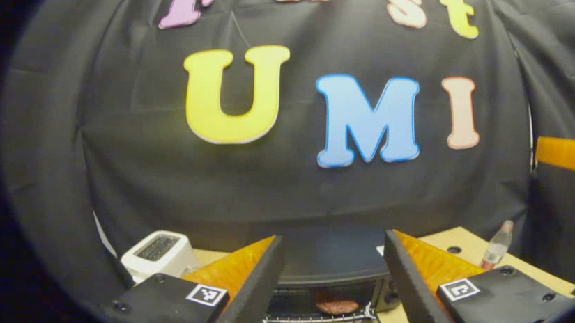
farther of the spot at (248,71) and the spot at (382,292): spot at (248,71)
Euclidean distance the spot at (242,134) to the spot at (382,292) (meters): 0.598
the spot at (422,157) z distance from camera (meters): 0.663
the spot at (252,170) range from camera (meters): 0.684
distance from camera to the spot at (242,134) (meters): 0.667
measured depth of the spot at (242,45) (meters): 0.637
